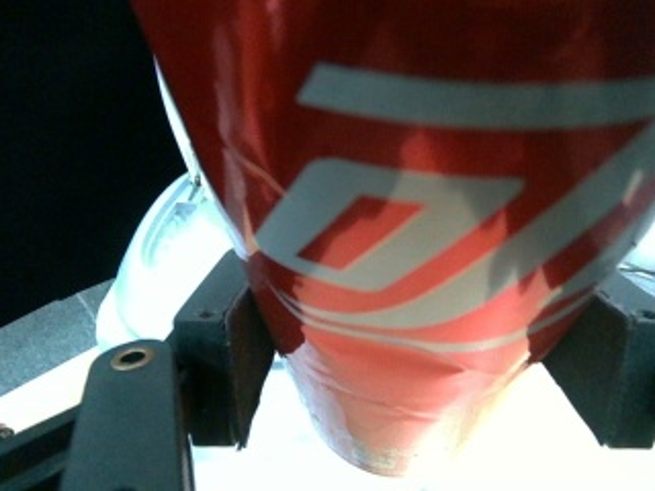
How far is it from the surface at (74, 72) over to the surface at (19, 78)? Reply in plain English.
roughly 10.4 centimeters

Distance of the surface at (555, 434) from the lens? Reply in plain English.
Close to 40.3 centimeters.

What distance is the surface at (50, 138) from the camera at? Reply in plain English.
Looks like 107.2 centimeters.

